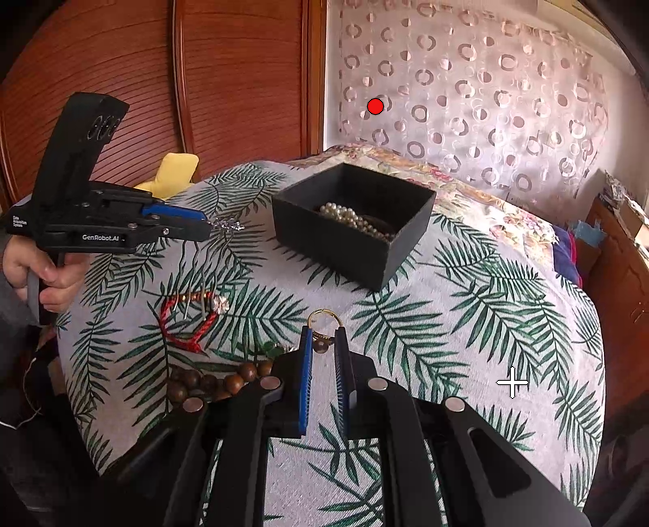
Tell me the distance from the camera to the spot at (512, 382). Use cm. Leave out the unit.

14.6

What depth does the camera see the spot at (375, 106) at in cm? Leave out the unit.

175.8

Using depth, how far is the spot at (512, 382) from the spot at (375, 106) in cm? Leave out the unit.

223.7

